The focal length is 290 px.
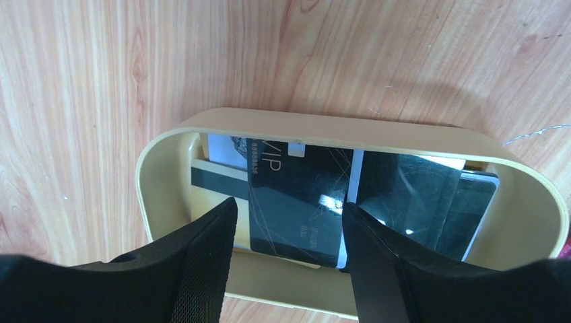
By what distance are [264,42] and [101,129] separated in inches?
4.82

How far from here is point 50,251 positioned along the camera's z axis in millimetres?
251

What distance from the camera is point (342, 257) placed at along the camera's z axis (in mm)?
169

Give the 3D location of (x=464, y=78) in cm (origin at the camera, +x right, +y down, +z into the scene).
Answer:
(8.2, -4.0, 13.5)

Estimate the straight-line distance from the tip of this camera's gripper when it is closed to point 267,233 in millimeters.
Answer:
34

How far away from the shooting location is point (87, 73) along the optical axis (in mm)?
169

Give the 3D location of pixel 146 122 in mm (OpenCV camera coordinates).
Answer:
(-88, -26, 177)

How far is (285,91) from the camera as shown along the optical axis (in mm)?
153

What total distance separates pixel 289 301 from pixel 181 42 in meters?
0.153

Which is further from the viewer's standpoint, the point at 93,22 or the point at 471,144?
the point at 93,22

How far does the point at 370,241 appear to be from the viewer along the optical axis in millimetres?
94

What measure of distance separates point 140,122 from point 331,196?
12.4 centimetres

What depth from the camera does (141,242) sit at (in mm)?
226

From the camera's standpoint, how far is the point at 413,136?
125 millimetres

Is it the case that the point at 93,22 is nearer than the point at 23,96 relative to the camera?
Yes

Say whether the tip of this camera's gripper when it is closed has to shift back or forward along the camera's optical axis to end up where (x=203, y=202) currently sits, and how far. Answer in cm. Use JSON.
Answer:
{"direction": "forward", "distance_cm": 2.4}

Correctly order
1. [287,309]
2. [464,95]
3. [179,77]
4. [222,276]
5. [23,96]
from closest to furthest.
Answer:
[222,276] < [464,95] < [179,77] < [23,96] < [287,309]

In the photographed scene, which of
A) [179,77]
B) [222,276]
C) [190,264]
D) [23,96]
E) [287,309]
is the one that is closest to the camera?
[190,264]

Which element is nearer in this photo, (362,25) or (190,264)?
(190,264)

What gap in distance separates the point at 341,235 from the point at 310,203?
2.7 cm

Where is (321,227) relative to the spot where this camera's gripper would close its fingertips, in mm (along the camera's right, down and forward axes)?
(18, 17, 14)

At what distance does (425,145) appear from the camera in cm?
11.5

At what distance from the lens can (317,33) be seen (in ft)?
0.453

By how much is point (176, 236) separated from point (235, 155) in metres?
0.069

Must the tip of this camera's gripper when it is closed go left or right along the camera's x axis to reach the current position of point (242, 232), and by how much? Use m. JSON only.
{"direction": "left", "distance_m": 0.029}

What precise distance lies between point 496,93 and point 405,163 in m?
0.055

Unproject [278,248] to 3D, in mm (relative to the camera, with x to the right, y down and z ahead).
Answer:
(-7, 51, 176)
